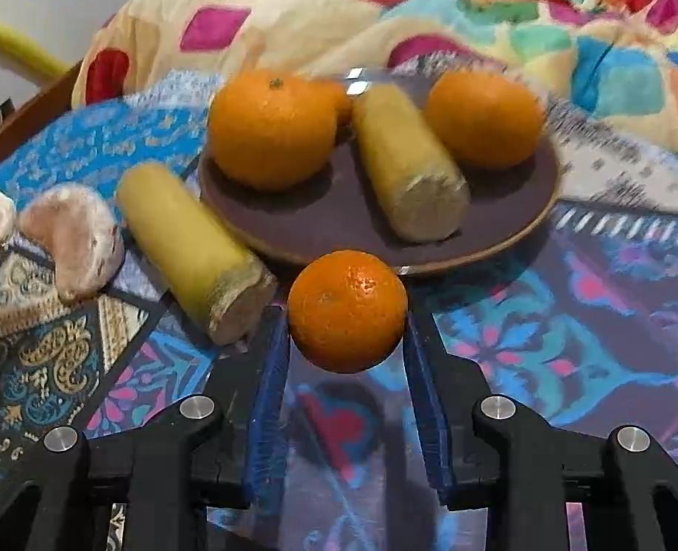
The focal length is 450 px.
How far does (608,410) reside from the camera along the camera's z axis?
0.145m

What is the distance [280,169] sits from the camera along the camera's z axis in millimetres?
210

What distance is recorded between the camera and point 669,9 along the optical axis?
0.525 metres

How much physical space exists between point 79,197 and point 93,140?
108 mm

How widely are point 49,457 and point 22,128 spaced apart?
0.694 m

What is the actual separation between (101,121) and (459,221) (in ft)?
0.949

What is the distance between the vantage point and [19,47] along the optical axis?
37.27 inches

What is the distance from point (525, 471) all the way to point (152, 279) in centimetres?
18.7

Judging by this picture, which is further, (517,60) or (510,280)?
(517,60)

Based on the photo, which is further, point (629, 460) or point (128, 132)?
point (128, 132)

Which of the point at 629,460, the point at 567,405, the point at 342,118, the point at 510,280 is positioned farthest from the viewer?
the point at 342,118

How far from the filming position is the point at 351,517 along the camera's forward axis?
0.428 ft

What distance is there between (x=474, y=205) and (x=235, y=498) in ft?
0.594

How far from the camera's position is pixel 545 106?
31.7 cm

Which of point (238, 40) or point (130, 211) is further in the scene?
point (238, 40)

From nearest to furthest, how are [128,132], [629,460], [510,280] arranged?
[629,460] < [510,280] < [128,132]

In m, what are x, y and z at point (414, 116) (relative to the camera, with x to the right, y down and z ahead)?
(0.038, -0.079, 0.216)

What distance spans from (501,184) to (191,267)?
0.155 metres

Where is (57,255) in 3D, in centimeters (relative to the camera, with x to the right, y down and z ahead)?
(-14.6, -0.6, 20.4)

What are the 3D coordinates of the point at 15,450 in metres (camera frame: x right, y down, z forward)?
(-0.130, 0.077, 0.142)

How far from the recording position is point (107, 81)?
0.592 metres

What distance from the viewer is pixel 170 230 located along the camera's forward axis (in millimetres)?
185

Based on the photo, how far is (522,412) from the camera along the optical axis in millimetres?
77
